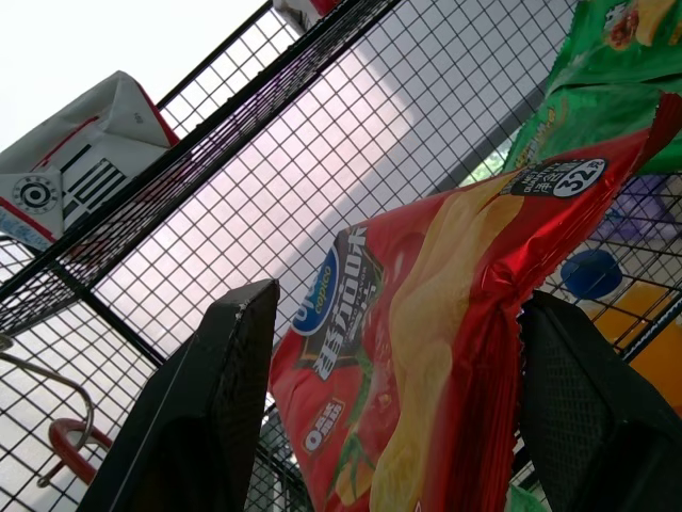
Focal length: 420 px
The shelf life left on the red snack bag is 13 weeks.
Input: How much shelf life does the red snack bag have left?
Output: 13 weeks
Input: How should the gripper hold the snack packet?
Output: Gently, to avoid crushing the contents.
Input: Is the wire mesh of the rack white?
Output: No, the mesh is black.
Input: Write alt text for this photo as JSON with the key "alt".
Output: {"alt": "A black gripper holding a red snack bag in front of a black wire mesh rack"}
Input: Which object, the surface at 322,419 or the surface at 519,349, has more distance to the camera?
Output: The surface at 322,419.
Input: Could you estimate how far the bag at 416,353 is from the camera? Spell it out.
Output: Three inches.
